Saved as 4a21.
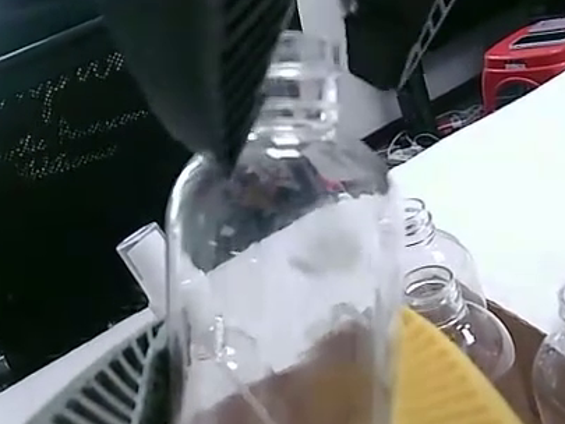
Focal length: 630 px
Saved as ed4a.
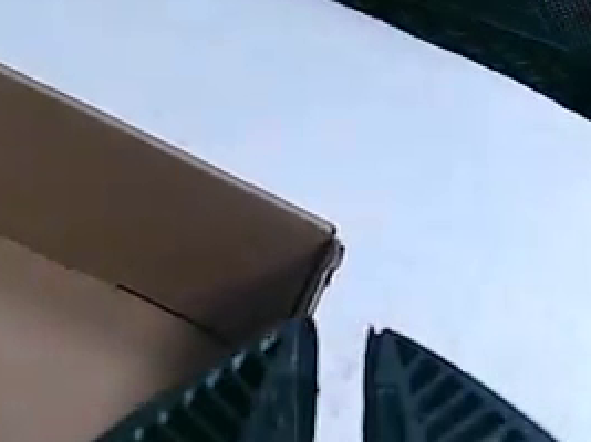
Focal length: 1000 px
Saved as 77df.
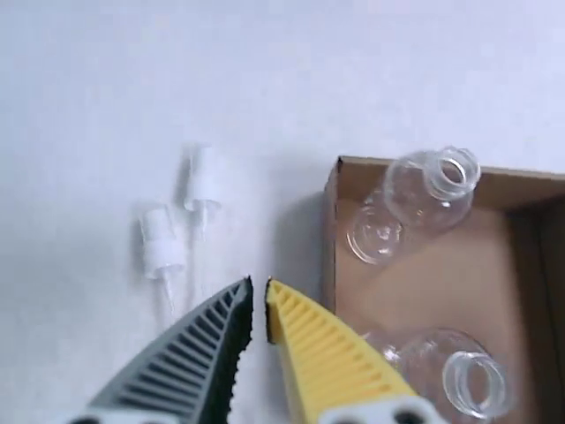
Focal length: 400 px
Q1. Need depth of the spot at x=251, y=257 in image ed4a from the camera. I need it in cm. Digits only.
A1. 26.5

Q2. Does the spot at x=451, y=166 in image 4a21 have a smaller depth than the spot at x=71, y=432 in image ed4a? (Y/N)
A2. N

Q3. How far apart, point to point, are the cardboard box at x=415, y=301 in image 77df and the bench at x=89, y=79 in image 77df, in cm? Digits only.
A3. 25.4

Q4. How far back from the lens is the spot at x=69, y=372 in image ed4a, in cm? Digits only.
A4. 26.4

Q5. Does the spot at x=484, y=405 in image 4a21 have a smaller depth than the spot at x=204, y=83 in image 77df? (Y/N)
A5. Y

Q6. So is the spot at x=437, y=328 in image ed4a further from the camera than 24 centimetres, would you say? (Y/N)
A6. Y

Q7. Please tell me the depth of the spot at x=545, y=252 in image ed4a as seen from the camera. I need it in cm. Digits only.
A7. 37.2

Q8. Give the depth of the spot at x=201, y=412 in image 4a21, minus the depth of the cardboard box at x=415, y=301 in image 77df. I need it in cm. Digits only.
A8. -13.6

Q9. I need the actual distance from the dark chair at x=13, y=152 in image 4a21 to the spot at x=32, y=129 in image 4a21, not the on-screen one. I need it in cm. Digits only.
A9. 2.8

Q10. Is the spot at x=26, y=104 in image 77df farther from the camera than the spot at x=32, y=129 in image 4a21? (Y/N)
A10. N

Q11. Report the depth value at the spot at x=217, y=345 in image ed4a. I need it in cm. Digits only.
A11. 28.4

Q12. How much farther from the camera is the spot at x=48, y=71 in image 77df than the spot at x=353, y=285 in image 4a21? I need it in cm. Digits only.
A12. 16.8

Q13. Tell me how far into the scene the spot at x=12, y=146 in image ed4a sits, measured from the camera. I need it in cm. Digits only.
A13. 26.8

